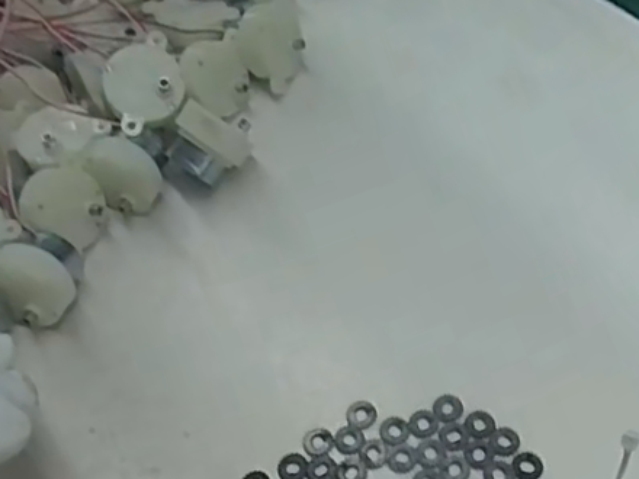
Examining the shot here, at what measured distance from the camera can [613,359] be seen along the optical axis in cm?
28.9

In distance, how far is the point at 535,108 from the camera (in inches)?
14.10

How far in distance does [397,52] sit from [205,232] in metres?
0.128

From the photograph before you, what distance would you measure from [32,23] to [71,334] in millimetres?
135

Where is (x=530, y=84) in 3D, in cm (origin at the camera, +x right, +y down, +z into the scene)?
(9.6, -6.9, 36.4)

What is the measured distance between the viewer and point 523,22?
37.8 cm

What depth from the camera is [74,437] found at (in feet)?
0.983

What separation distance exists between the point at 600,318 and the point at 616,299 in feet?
0.035

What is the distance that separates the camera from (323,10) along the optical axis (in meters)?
0.419

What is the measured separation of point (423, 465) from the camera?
273 millimetres

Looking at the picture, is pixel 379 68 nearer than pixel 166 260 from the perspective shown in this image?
No

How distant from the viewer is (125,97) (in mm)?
353

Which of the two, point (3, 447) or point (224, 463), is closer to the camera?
point (3, 447)

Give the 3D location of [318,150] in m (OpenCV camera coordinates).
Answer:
(0.001, -0.039, 0.371)

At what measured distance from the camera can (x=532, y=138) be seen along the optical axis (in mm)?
351

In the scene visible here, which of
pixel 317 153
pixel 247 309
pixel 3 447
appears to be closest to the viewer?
pixel 3 447

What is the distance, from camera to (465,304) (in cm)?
32.0

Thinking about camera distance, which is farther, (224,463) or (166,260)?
(166,260)

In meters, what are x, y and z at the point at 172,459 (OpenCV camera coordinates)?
(-0.052, 0.079, 0.289)

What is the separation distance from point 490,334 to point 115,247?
0.160 metres

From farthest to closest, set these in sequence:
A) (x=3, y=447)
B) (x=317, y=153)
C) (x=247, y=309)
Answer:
(x=317, y=153)
(x=247, y=309)
(x=3, y=447)

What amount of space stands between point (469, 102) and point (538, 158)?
1.71 inches

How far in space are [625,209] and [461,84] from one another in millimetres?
98
